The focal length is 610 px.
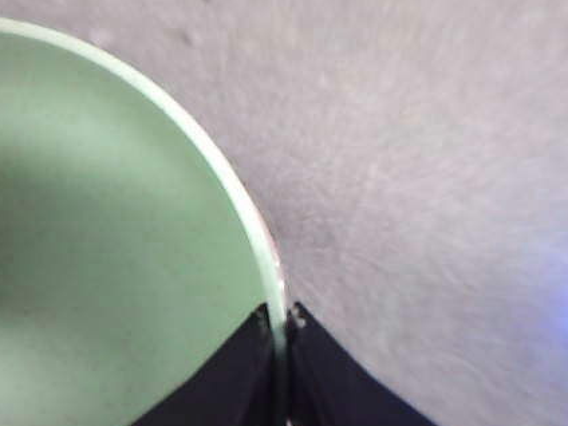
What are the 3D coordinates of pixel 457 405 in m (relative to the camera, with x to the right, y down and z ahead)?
(0.085, 0.095, 0.303)

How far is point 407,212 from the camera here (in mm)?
311

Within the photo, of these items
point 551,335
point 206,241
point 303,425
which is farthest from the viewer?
point 551,335

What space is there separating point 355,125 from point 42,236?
181mm

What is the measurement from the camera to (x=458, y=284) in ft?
1.013

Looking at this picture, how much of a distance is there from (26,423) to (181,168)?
9.1cm

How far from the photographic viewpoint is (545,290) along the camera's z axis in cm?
30.9

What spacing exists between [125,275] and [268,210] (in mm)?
138

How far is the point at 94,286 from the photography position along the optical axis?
0.592 feet

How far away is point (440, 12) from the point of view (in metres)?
0.321

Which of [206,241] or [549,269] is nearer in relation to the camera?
[206,241]

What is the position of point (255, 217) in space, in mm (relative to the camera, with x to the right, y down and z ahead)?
(-6, 1, 134)

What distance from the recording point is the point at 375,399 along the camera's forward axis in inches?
3.54

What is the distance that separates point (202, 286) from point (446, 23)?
0.735 ft

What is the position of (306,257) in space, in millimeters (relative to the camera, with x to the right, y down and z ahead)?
(11, 23, 307)

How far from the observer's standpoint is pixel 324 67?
0.317 metres

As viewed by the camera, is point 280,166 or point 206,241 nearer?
point 206,241

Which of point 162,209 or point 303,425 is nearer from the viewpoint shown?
point 303,425

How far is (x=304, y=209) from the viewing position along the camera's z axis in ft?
1.016

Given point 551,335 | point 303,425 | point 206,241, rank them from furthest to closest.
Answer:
point 551,335, point 206,241, point 303,425

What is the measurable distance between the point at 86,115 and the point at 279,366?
0.083 meters

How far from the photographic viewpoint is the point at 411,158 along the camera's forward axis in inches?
12.35
